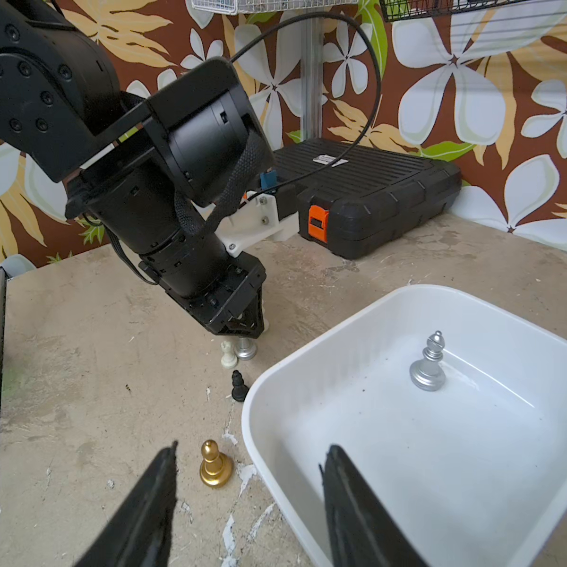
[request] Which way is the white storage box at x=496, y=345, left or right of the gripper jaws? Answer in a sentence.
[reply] Relative to the gripper, the white storage box at x=496, y=345 is on the right.
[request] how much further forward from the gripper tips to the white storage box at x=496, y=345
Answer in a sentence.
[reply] The remaining forward travel before the fingers are even with the white storage box at x=496, y=345 is 6.7 inches.
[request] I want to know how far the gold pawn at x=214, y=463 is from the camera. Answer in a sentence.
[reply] Looking through the camera, the gold pawn at x=214, y=463 is about 9.8 inches away.
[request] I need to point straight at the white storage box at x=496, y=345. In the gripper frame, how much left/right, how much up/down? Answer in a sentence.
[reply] To center the white storage box at x=496, y=345 on the tool axis, the gripper moves 8.6 inches to the right and 3.4 inches down.
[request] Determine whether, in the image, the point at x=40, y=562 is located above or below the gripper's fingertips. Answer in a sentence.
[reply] In the image, the point at x=40, y=562 is below the gripper's fingertips.
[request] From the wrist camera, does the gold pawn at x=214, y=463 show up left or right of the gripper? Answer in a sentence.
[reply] To bring the tool in line with the gold pawn at x=214, y=463, nudge it left.
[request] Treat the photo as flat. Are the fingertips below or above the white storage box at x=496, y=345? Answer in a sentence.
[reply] In the photo, the fingertips are below the white storage box at x=496, y=345.
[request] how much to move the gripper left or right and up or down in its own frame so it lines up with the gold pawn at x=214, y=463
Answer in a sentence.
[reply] The sideways and vertical offset from the gripper's axis to the gold pawn at x=214, y=463 is 1.1 inches to the left and 5.6 inches down.
